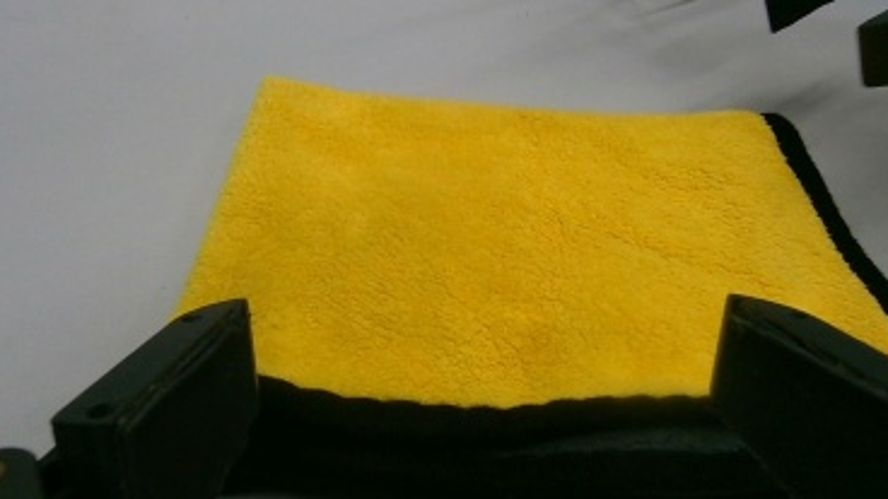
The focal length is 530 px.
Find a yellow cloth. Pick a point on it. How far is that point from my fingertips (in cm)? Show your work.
Where the fingertips would meet: pixel (474, 324), depth ≈ 11.4 cm
Yellow cloth: pixel (483, 256), depth ≈ 16.7 cm
Ahead = object depth − fingertip depth = 16.7 − 11.4 = 5.3 cm
Right of the fingertips ≈ 0.7 cm
Down from the fingertips ≈ -1.8 cm
Distance = √(ahead² + right² + down²) = √(5.3² + 0.7² + (-1.8)²) = 5.6 cm
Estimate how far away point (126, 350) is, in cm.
14.9
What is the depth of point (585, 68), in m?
0.267
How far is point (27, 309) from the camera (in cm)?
15.5
